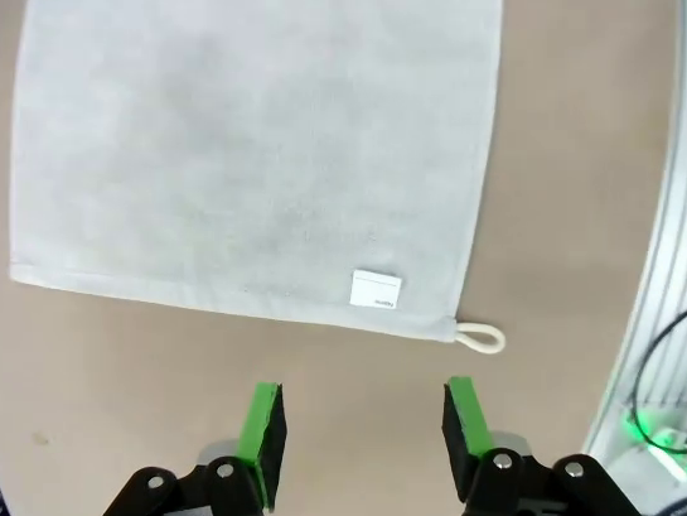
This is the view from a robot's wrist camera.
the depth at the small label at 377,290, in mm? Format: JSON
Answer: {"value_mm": 302}
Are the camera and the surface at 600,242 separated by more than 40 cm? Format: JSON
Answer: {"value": false}
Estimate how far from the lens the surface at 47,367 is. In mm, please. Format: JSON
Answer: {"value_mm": 335}
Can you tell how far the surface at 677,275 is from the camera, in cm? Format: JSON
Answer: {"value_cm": 42.8}
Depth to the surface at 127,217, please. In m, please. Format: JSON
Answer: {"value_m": 0.299}
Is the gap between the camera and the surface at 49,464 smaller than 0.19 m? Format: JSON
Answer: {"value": false}
